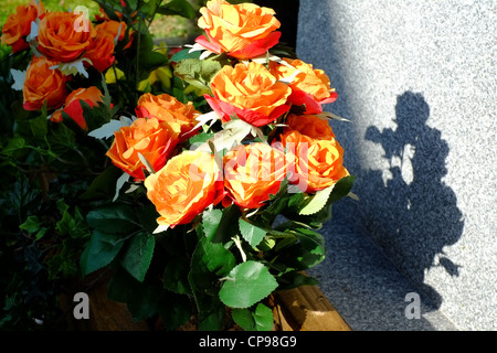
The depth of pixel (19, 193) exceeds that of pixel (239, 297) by 7.6 inches.
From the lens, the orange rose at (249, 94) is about 29.3 inches away.
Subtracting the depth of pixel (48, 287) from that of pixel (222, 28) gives -6.6 inches.
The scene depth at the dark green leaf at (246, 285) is 30.9 inches.
